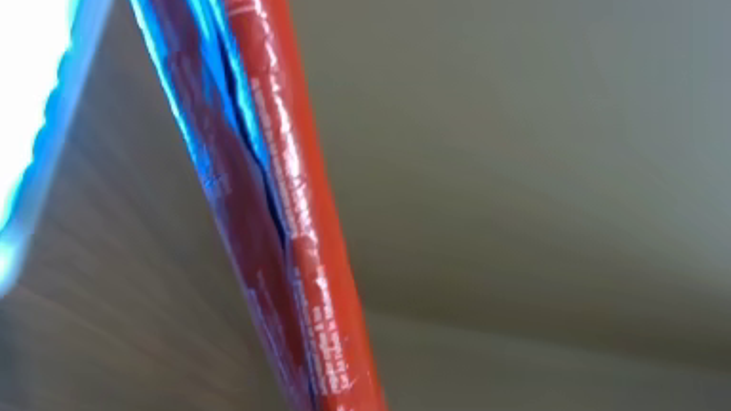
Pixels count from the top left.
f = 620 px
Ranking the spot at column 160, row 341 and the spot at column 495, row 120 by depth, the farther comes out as the spot at column 495, row 120.
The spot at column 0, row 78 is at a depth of 8.6 inches.
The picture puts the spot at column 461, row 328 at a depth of 29.0 inches.
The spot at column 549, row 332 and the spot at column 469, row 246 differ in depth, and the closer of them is the spot at column 469, row 246.
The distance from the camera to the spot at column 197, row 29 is 3.2 inches.
